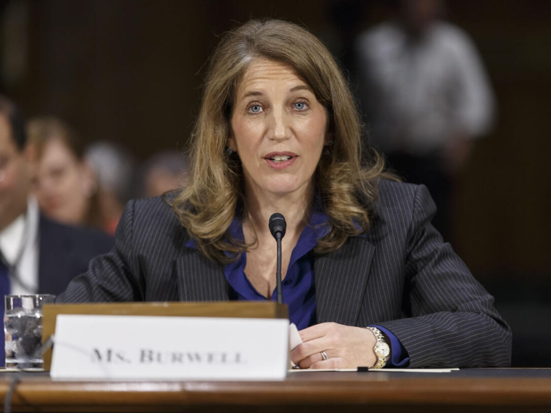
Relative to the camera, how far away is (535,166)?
37.4 ft

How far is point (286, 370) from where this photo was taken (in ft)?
8.62

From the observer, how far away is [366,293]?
439 centimetres

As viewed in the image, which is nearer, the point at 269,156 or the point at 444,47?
the point at 269,156

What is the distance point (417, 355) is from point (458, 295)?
493 millimetres

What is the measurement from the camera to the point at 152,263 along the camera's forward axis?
15.0 feet

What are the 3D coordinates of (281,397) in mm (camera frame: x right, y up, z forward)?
(8, -266, 2318)

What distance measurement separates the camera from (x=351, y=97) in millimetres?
4774

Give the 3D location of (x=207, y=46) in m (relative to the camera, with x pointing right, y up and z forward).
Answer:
(-0.51, 1.18, 12.33)

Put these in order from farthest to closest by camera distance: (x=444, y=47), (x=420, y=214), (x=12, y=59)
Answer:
(x=12, y=59) > (x=444, y=47) > (x=420, y=214)

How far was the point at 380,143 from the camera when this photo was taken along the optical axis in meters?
9.88

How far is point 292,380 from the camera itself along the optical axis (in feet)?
8.27

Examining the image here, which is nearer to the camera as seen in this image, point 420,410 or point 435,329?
point 420,410

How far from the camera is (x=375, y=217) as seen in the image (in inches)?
181

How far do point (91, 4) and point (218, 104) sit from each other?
24.6 ft

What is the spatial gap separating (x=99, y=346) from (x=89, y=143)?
30.8 feet

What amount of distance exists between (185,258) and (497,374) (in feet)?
5.30

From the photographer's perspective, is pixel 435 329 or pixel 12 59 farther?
pixel 12 59

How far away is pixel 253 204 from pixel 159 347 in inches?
87.0

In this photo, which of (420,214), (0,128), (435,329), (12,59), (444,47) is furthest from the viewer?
(12,59)

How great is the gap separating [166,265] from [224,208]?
0.91 feet

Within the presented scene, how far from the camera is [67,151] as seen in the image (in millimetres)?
9387

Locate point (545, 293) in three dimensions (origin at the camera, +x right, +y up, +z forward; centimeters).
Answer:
(163, -53, 1008)
